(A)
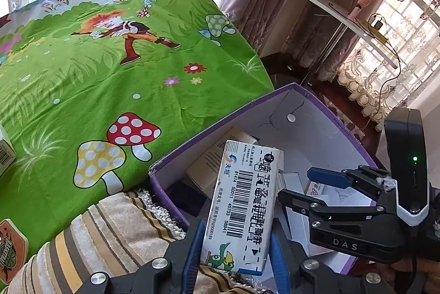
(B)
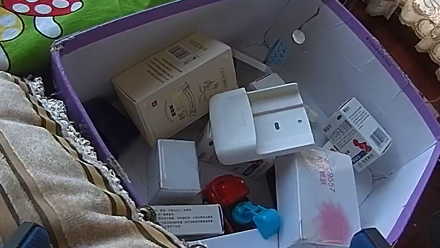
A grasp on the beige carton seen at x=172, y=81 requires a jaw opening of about 6.9 cm.
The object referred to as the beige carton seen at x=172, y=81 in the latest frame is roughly 10.1 cm long.
